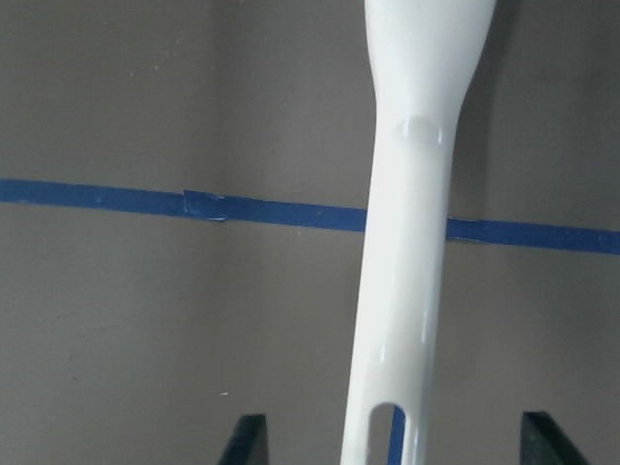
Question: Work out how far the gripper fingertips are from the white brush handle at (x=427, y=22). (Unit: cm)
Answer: 12.2 cm

